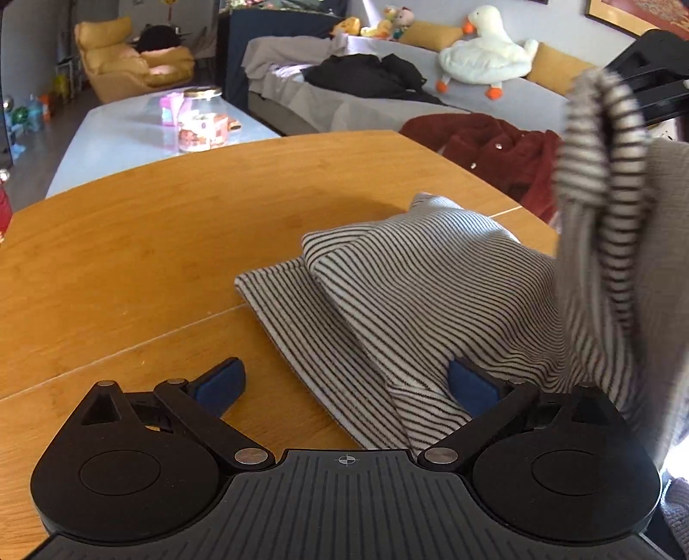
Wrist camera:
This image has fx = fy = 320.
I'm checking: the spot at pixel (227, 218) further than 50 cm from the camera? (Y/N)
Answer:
N
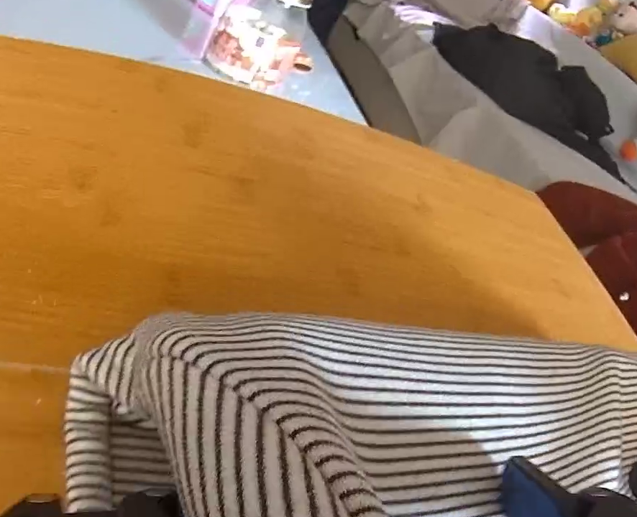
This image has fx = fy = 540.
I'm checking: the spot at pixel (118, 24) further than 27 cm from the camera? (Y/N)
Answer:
Y
